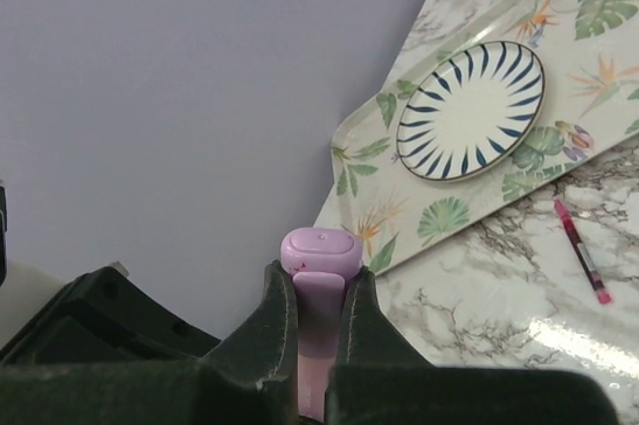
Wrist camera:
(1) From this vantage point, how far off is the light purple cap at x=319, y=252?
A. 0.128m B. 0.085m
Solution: A
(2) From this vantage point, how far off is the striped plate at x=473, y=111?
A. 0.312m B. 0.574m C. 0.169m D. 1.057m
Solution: B
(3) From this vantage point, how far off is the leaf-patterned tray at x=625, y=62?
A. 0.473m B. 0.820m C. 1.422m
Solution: A
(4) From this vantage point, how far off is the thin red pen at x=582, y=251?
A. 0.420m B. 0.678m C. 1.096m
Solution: A
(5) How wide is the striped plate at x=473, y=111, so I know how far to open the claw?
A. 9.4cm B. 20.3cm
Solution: B
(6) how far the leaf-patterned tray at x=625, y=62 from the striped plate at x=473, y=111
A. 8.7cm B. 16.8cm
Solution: B
